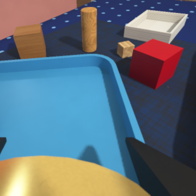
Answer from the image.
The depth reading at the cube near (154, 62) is 21 cm.
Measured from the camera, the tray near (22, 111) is 19 cm away.
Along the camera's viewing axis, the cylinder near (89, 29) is 28 cm out.
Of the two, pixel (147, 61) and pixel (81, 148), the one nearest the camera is pixel (81, 148).
